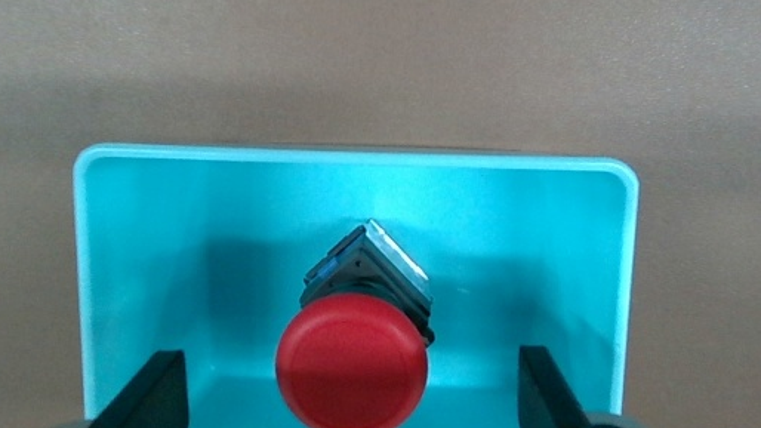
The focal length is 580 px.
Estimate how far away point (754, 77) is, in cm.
20.6
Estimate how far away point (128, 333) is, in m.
0.164
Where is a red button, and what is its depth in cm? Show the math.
Location: (351, 368)
Endpoints: (299, 313), (404, 419)
Apparent size = √((404 - 299)² + (419 - 313)²) = 149 px
Actual size ≈ 3.8 cm
Depth = focal length · actual size / apparent size = 580 · 3.8 / 149 = 14.8 cm
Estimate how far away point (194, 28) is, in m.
0.211
